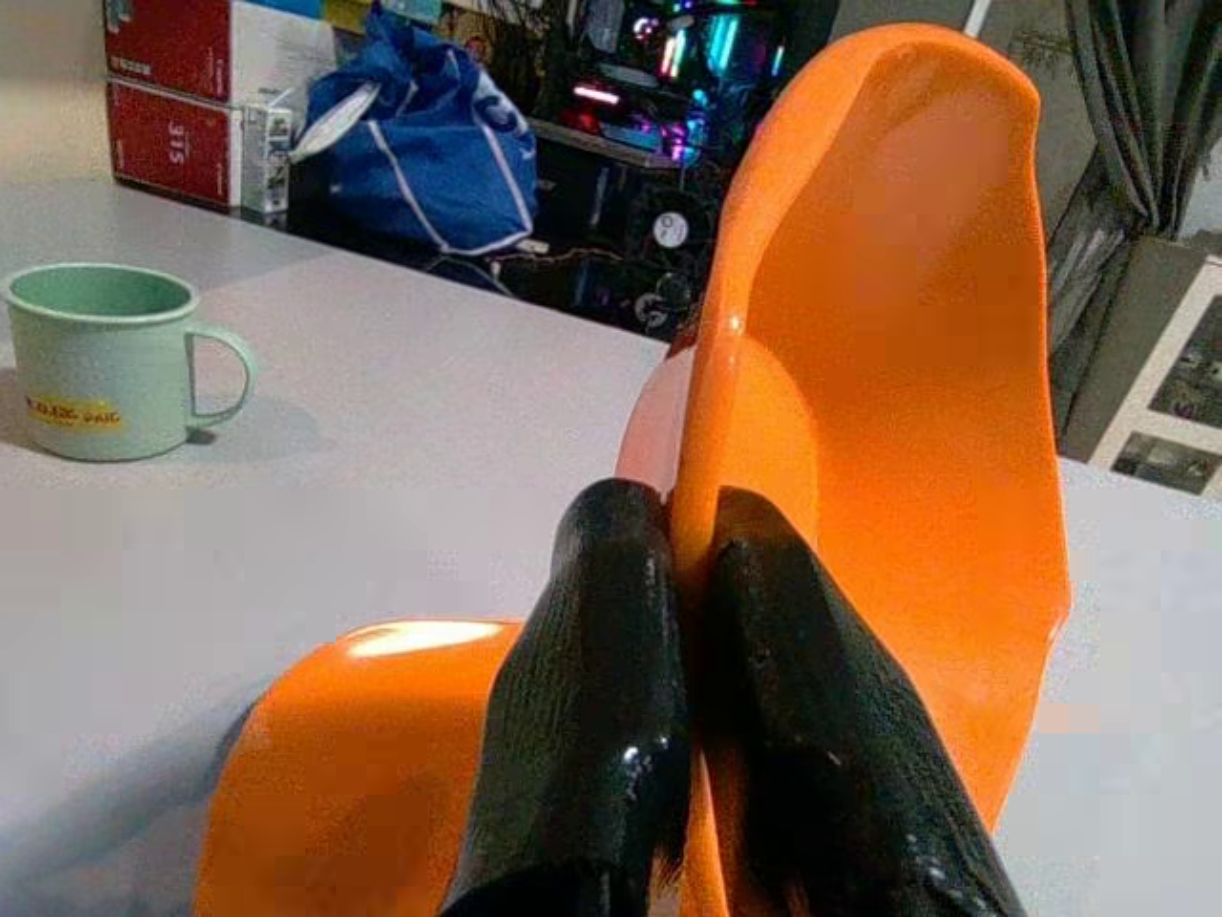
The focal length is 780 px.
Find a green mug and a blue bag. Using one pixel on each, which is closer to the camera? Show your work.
Green mug: at (104, 333), depth ≈ 34.3 cm
Blue bag: at (434, 163), depth ≈ 85.9 cm
Comparison: 34.3 < 85.9
Closer: green mug
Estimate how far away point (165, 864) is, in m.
0.210
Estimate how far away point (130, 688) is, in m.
0.259
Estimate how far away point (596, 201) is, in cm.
109.4
